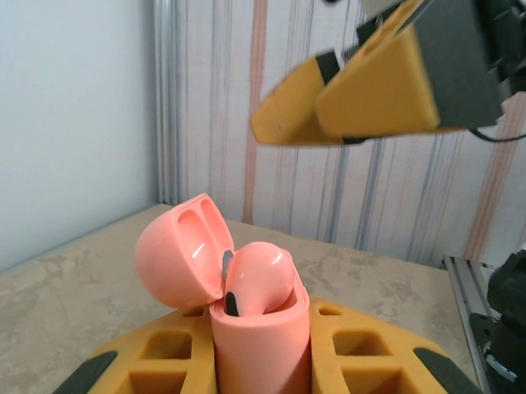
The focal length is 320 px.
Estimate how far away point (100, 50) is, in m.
0.715
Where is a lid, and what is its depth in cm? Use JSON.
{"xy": [182, 248], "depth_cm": 6.4}
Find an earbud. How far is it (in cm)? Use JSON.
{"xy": [260, 275], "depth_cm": 6.7}
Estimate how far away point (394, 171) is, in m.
0.693
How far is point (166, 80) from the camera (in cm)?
83.2
